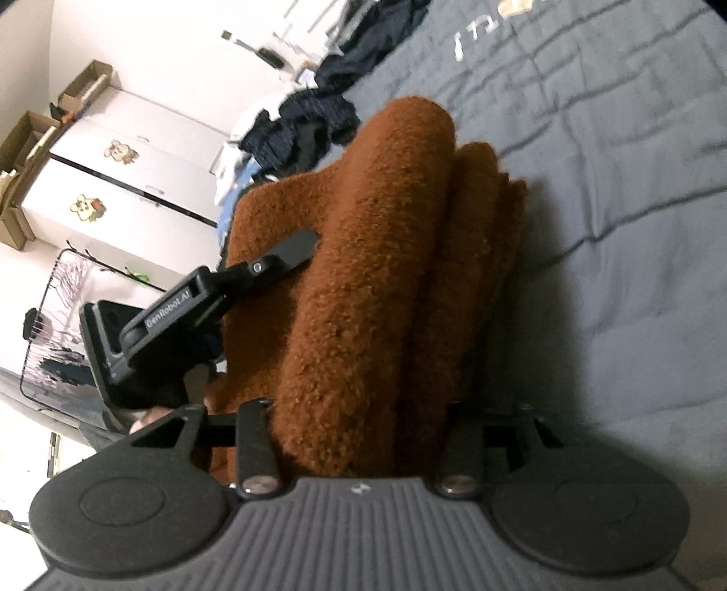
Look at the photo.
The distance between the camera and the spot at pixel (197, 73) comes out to 1.645 meters.
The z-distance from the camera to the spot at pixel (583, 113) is 0.164 meters.
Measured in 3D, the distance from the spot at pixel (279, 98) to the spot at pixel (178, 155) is 1.304 meters.
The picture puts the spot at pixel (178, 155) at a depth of 1.908 meters.
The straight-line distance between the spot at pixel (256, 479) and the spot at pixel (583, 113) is 0.259 meters.
